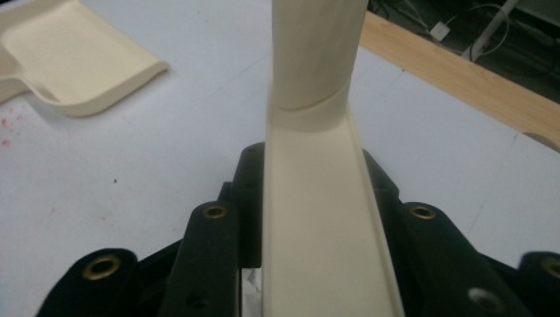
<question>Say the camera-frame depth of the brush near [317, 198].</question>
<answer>It's roughly 0.079 m from the lens.</answer>
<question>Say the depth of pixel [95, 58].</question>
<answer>It's roughly 0.285 m from the lens.</answer>
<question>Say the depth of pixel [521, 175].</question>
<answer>It's roughly 0.241 m from the lens.</answer>
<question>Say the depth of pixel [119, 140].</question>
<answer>It's roughly 0.237 m from the lens.</answer>
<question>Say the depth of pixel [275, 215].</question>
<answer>It's roughly 0.076 m from the lens.</answer>
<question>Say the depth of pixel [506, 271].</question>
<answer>It's roughly 0.064 m from the lens.</answer>
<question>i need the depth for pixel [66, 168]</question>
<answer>It's roughly 0.221 m from the lens.</answer>
